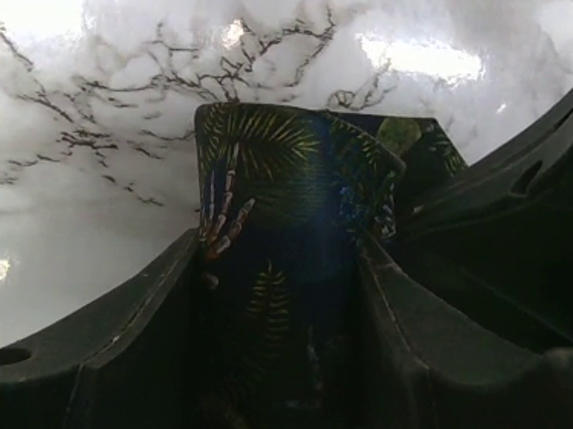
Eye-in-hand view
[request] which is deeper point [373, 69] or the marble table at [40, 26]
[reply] point [373, 69]
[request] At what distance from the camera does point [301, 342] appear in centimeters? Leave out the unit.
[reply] 11.3
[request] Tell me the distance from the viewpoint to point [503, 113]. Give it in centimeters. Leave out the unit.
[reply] 21.5
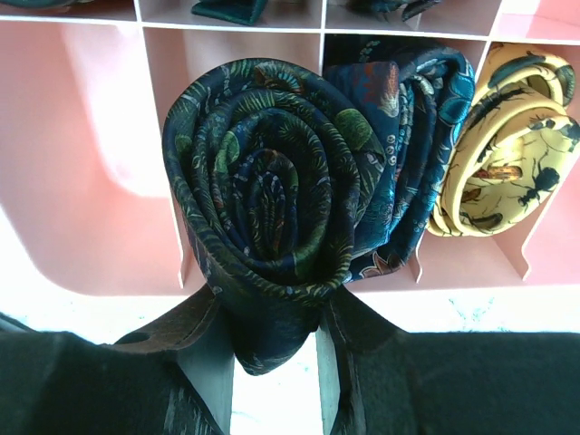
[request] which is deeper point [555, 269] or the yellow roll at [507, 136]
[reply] point [555, 269]
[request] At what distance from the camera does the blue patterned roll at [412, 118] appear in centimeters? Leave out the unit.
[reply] 14.1
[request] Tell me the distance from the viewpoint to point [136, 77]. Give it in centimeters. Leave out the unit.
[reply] 18.6
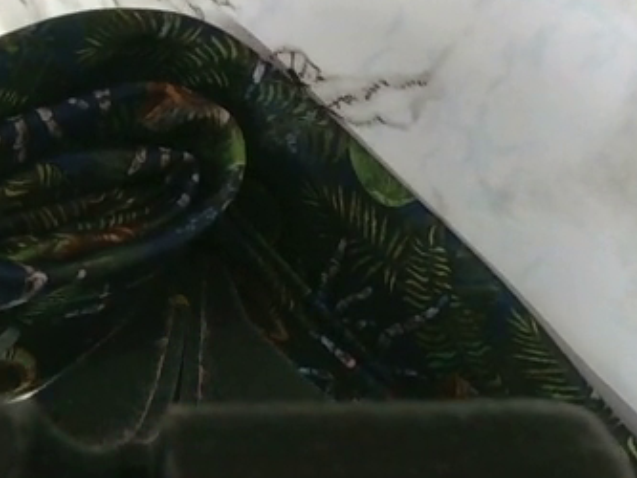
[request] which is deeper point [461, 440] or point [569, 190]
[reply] point [569, 190]
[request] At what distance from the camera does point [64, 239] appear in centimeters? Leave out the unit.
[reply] 10.9
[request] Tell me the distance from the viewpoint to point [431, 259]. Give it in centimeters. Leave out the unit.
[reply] 12.7
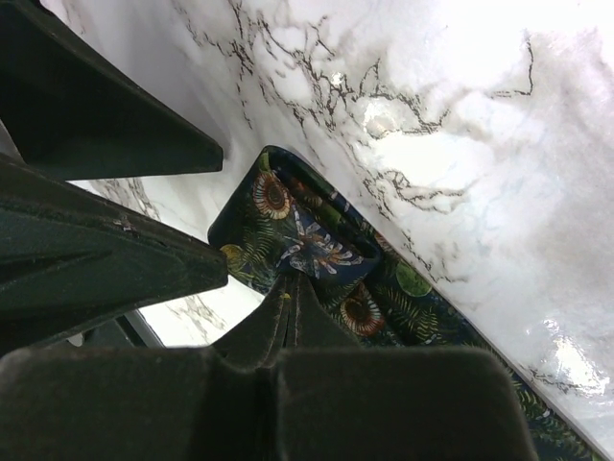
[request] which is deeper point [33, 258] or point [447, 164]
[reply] point [447, 164]
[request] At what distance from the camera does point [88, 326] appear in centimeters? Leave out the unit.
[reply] 10.9
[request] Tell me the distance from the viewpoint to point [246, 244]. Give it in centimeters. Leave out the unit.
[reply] 14.2
